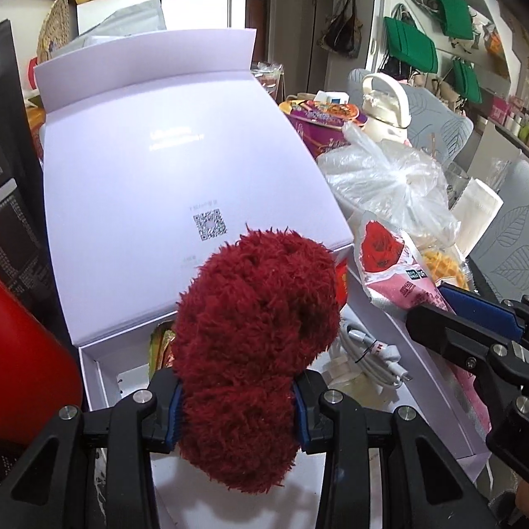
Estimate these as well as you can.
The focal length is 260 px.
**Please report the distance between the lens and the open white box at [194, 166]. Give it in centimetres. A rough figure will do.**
17

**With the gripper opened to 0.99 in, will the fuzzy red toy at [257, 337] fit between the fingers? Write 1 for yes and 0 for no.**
0

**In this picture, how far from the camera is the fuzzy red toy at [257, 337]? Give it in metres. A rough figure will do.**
0.07

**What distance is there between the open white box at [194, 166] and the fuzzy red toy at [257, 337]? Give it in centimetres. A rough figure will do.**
15

